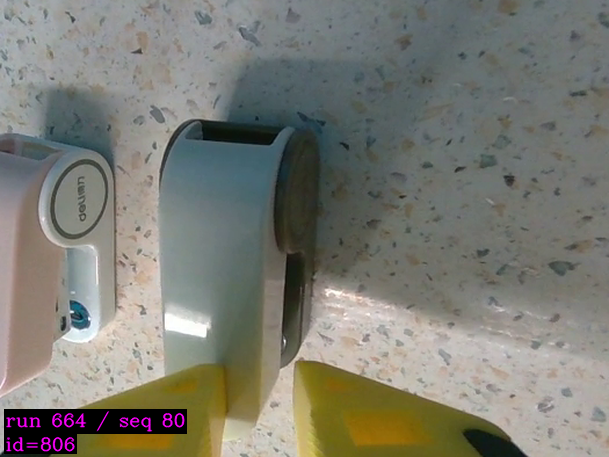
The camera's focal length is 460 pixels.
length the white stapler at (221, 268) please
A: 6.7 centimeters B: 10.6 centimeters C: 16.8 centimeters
A
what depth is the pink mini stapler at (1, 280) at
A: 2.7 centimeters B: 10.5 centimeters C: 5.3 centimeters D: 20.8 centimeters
B
